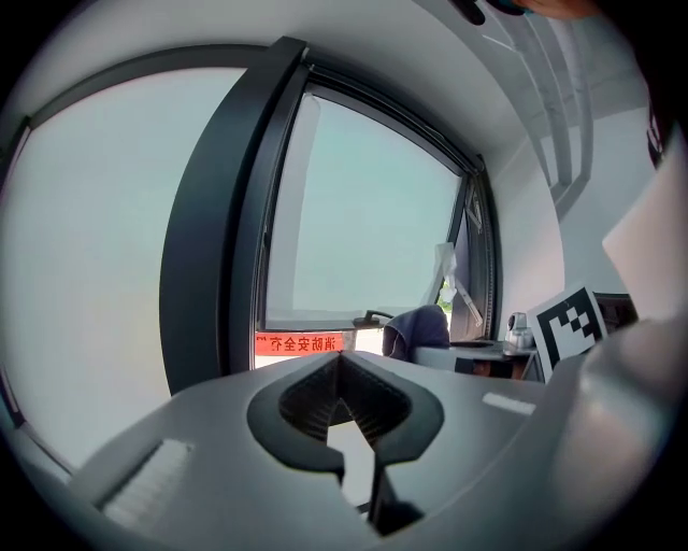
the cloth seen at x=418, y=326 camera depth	0.179 m
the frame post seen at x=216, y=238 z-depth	0.160 m
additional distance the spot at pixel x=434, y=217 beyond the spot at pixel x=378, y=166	0.155 m
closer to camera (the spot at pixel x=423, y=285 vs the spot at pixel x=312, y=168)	the spot at pixel x=312, y=168
